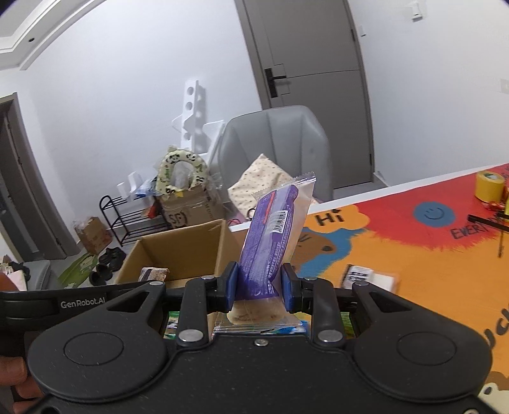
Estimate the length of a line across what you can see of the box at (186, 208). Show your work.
Physical span ≈ 45.8 cm
Edges: (164, 215), (219, 199)
Span in pixels = √((219 − 164)² + (215 − 199)²) = 57 px
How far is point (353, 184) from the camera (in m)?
2.06
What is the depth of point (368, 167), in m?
1.97
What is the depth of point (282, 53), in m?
1.51
